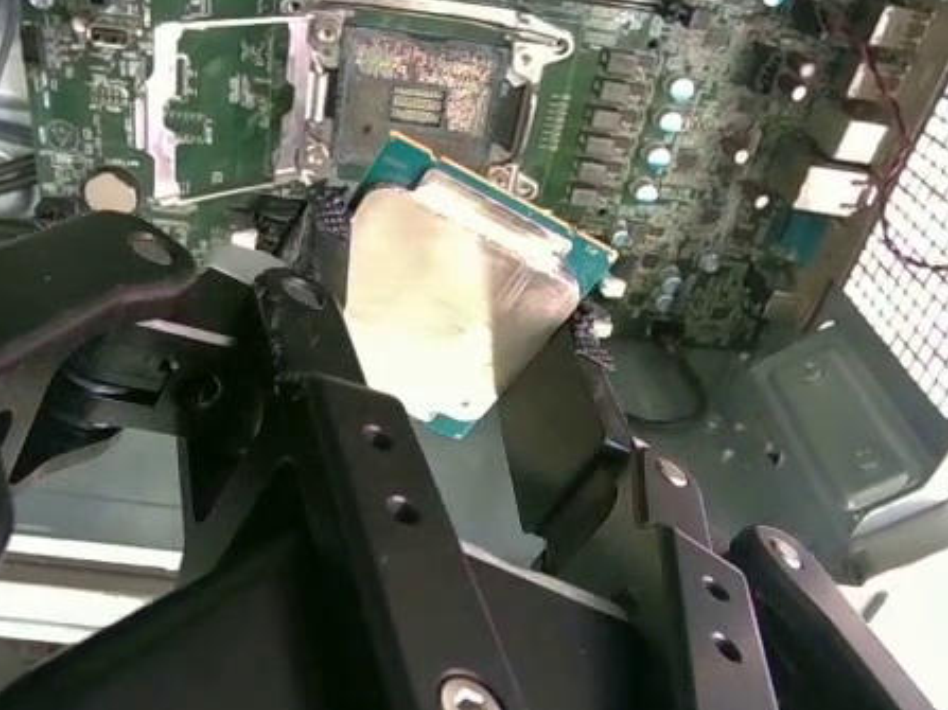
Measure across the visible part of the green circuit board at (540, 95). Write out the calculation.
Actual span ≈ 29.0 cm
Edge pixels: (30, 95), (828, 95)
Apparent span = 828 - 30 = 798 px
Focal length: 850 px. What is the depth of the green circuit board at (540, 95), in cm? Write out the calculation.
Depth = focal length × actual span / apparent span = 850 × 29.0 / 798 = 30.9 cm
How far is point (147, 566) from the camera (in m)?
0.23
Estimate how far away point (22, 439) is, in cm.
9.1
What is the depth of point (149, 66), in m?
0.27
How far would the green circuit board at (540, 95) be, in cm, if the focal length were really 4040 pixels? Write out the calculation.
Depth = focal length × actual span / apparent span = 4040 × 29.0 / 798 = 146.8 cm
